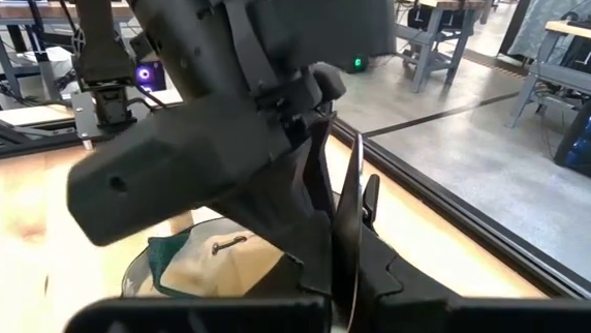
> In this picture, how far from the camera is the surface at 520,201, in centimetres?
195.7 centimetres
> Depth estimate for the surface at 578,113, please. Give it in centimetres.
228.5 centimetres
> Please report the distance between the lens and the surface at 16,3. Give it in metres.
1.355 metres
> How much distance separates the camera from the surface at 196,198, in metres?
0.113 metres
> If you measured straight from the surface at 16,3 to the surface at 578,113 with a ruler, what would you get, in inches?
126.8 inches
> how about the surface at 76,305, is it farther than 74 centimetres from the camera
No
